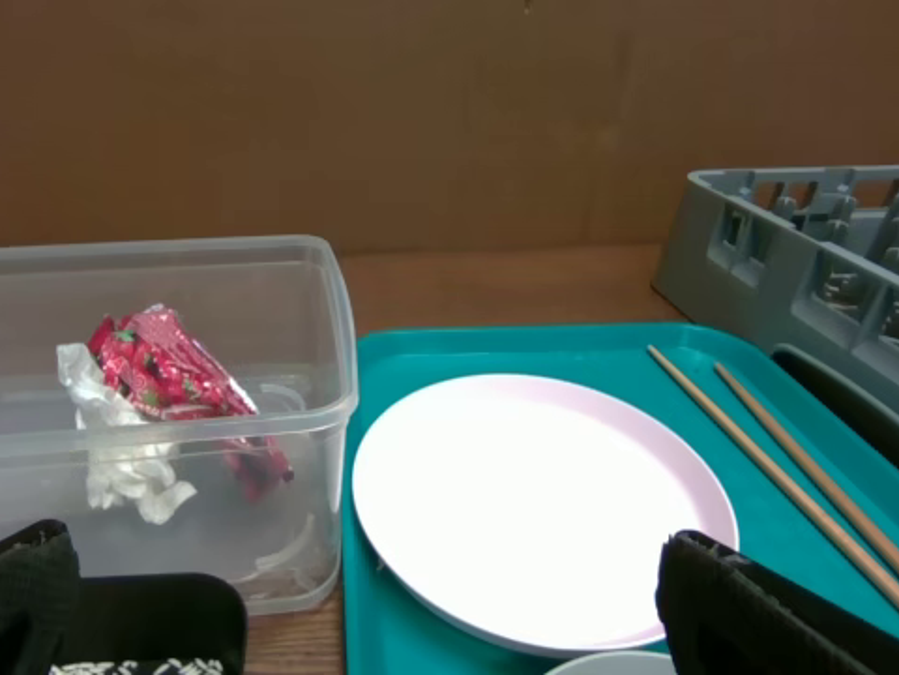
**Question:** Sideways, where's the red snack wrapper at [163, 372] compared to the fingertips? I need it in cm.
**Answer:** 10.6 cm left to line up with the red snack wrapper at [163, 372].

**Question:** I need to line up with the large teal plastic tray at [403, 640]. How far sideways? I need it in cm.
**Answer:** For the large teal plastic tray: 1.4 cm right.

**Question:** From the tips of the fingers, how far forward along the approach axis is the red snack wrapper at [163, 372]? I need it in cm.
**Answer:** The red snack wrapper at [163, 372]: 20.0 cm.

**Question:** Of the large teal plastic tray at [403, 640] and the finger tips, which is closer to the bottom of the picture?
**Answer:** The large teal plastic tray at [403, 640] is closer to the bottom edge than the finger tips.

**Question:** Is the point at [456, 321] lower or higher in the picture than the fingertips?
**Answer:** In the picture, the point at [456, 321] appears higher than the fingertips.

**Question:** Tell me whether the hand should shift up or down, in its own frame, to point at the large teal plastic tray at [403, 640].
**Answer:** For pointing at the large teal plastic tray at [403, 640], the required vertical shift in the gripper frame is down.

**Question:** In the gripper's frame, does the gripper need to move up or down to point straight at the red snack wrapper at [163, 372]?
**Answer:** In the tool frame, the vertical direction toward the red snack wrapper at [163, 372] is down.

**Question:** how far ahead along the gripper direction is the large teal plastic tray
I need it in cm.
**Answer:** Something like 10.3 cm.

